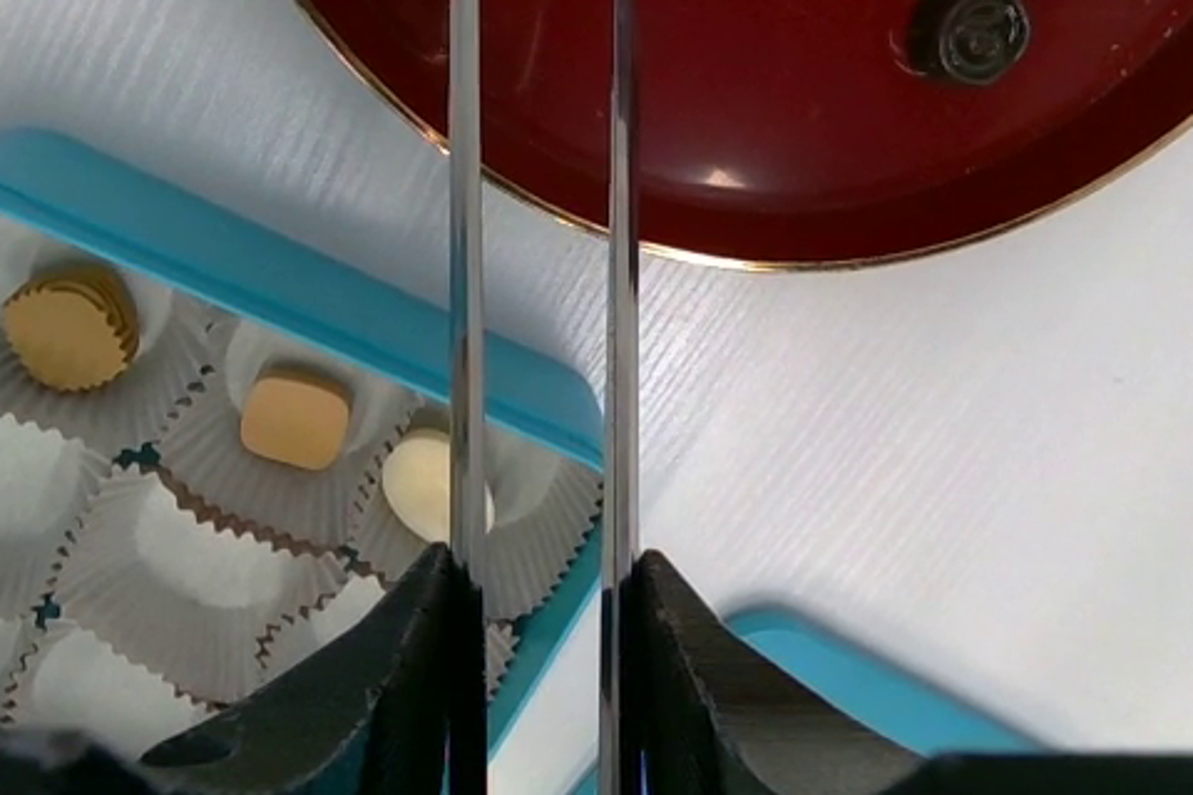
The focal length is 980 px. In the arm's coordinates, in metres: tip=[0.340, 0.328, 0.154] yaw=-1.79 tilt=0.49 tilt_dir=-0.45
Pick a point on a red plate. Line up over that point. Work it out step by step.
Red plate: at (759, 120)
Where the gripper would land: (499, 329)
Gap right in the picture ≈ 0.069 m
Gap up in the picture ≈ 0.053 m
Picture right, in the arm's axes = (cos(yaw), sin(yaw)) = (cos(-1.79), sin(-1.79)) = (-0.217, -0.976)
Picture up, in the arm's axes = (-sin(yaw), cos(yaw)) = (0.976, -0.217)
Move = gap right · picture right + gap up · picture up = 0.069 · (-0.217, -0.976) + 0.053 · (0.976, -0.217) = (0.037, -0.079) m
Target = tip + move = (0.340, 0.328) + (0.037, -0.079) = (0.377, 0.249) m
Length of the move = √(0.037² + (-0.079)²) = 0.087 m
Lined up before the move (within 0.02 m)? 0.087 ≥ 0.02, so no
